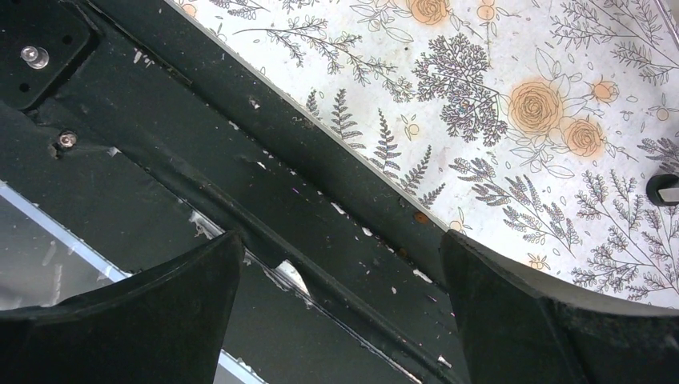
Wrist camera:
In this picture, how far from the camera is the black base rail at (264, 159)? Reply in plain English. The black base rail at (264, 159) is at a depth of 23.1 cm.
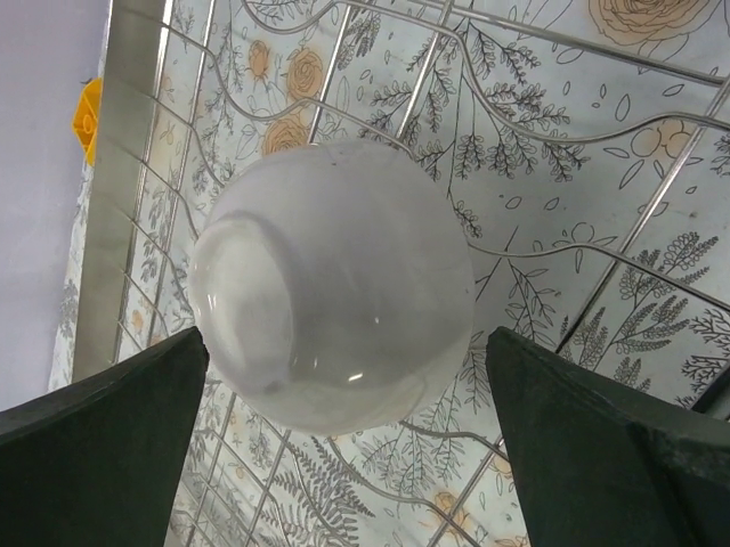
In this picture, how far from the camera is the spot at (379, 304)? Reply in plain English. The spot at (379, 304) is at a depth of 14.0 cm.
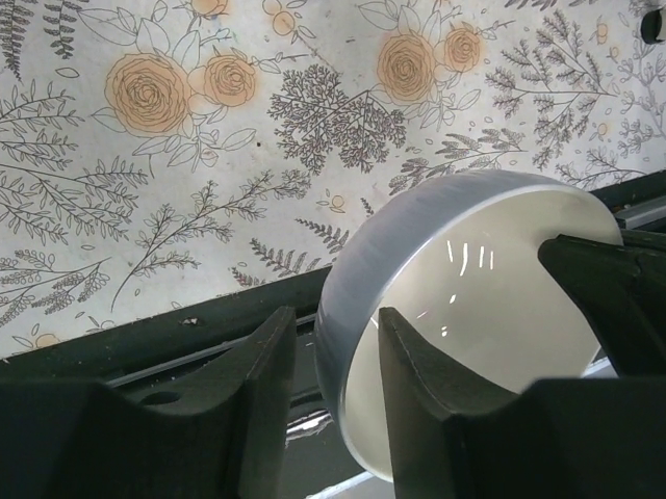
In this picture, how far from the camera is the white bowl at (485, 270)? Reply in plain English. The white bowl at (485, 270) is at a depth of 18.1 cm.
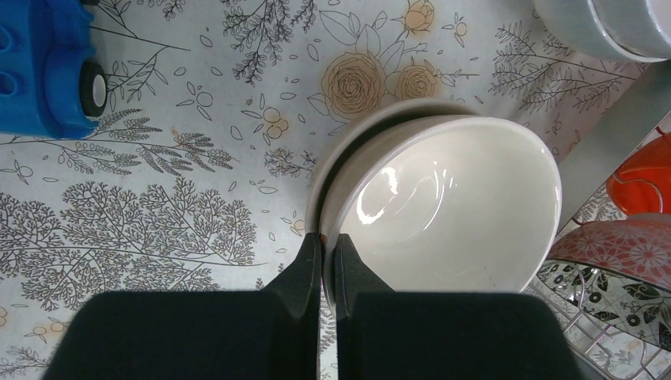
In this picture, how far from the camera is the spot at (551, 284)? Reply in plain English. The spot at (551, 284) is at a depth of 24.9 cm.
